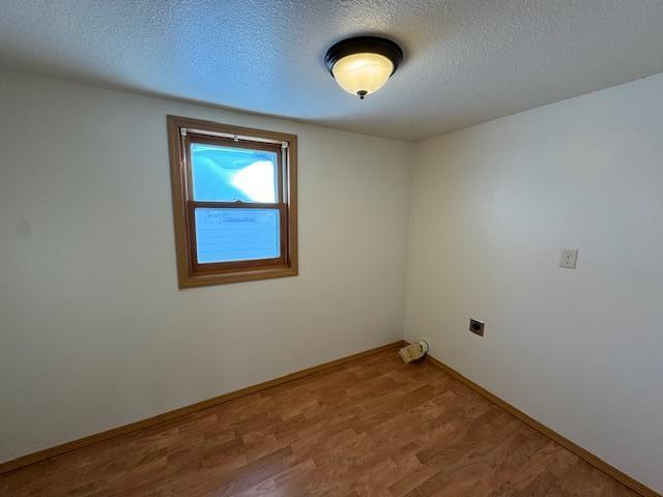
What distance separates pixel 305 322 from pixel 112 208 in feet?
5.21

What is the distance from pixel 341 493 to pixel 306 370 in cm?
107

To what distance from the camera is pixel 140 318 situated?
1.75 meters

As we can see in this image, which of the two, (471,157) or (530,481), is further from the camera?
(471,157)

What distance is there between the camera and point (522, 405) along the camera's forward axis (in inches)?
76.1

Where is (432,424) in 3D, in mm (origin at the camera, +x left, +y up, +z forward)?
(-706, -1227, 1885)

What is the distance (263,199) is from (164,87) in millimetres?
905

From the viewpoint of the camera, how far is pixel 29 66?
1312mm

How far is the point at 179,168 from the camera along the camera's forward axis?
176 cm

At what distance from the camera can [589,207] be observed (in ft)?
5.12

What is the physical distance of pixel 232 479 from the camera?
1485mm

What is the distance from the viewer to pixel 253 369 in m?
2.18

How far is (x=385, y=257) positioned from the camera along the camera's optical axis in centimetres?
274

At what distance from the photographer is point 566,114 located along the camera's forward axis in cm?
163

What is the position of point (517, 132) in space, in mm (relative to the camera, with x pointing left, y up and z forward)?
(-1289, 808, 1870)

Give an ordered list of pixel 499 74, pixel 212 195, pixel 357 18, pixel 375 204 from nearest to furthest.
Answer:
1. pixel 357 18
2. pixel 499 74
3. pixel 212 195
4. pixel 375 204

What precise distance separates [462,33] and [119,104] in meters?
1.83

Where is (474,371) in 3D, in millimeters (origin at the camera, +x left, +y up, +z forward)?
(-1200, -1027, 2256)

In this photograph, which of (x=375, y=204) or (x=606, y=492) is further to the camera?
(x=375, y=204)

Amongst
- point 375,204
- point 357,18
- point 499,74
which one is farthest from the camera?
point 375,204

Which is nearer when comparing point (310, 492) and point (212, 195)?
point (310, 492)

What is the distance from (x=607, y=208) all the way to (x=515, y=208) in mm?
482

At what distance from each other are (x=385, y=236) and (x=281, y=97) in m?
1.57
